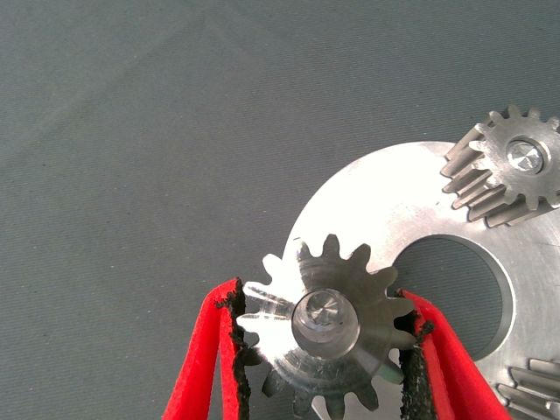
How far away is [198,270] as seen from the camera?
0.144 metres

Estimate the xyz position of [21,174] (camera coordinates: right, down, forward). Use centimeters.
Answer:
(-12.4, -1.8, 15.8)

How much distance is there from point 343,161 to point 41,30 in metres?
0.176

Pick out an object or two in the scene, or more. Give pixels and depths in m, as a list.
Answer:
- polished carrier pin (321, 313): 0.075 m

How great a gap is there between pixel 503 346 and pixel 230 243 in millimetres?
114

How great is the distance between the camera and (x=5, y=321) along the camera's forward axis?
0.140 m

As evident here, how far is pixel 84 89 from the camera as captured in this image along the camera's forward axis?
0.169m

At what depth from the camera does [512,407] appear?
0.396 feet

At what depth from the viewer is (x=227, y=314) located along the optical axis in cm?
8.2

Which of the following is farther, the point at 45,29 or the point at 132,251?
the point at 45,29

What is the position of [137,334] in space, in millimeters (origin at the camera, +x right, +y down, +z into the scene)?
(-60, 49, 137)

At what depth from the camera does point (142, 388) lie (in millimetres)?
132

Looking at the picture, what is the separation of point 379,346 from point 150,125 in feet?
0.466

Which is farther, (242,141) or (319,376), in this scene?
(242,141)

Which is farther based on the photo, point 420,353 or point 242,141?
point 242,141

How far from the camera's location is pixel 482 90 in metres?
0.165

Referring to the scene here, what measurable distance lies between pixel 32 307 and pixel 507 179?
0.629ft

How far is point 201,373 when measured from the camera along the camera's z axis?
7.0cm
